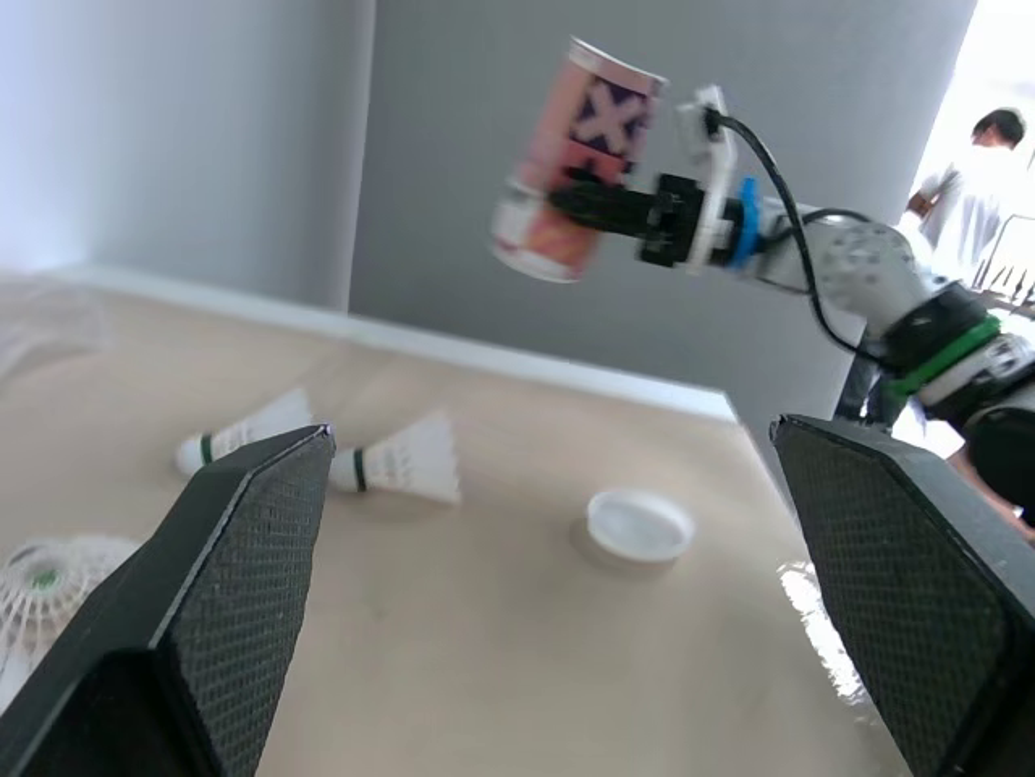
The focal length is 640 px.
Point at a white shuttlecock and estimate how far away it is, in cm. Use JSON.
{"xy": [285, 413], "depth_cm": 38.5}
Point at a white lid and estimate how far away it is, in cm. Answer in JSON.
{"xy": [637, 525], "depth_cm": 40.9}
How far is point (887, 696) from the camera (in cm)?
7.2
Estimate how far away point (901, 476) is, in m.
0.072
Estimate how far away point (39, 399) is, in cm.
41.8
